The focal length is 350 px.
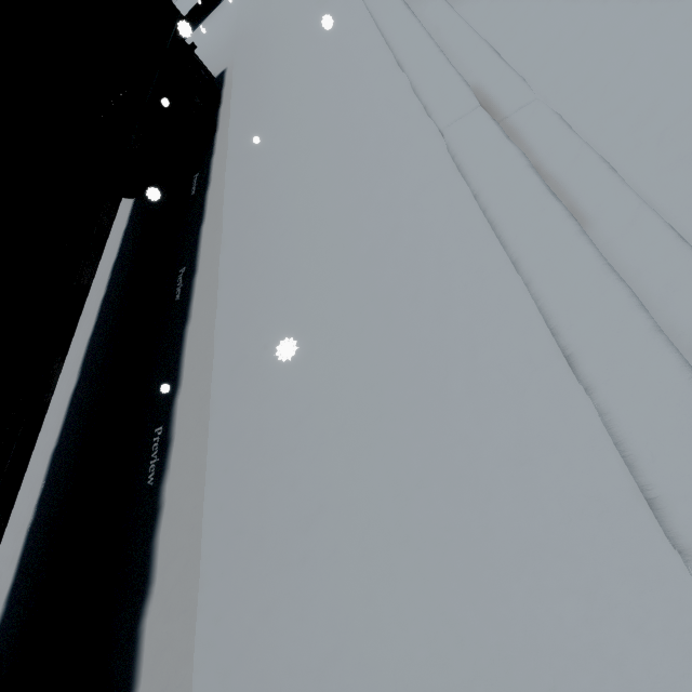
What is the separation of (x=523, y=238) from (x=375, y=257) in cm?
101

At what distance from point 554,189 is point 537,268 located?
79 cm

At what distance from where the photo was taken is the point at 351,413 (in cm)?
216

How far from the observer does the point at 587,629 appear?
127cm

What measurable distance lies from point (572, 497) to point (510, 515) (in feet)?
0.85

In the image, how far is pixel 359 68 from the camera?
395 cm

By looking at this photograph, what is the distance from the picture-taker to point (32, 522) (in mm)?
4609

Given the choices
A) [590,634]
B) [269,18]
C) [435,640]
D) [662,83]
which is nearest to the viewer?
[590,634]

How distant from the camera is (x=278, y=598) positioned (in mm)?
1933

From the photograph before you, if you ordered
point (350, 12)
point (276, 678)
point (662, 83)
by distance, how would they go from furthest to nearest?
point (350, 12)
point (662, 83)
point (276, 678)

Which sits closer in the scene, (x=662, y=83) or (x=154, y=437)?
(x=662, y=83)

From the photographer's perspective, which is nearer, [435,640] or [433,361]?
[435,640]

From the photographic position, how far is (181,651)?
266 centimetres

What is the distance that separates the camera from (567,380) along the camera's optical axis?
64.2 inches

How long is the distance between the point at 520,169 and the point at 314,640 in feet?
9.65

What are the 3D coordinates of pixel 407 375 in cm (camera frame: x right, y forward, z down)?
(36, 206, 18)

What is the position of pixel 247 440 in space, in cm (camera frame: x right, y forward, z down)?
(-72, 253, 69)

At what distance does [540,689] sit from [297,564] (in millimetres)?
1201

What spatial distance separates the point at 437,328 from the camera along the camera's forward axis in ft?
6.86

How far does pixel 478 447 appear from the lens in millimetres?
1700

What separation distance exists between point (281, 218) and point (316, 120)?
4.60 feet

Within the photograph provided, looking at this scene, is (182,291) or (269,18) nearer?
(182,291)

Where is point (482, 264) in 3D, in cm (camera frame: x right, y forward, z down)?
(83, 210, -50)
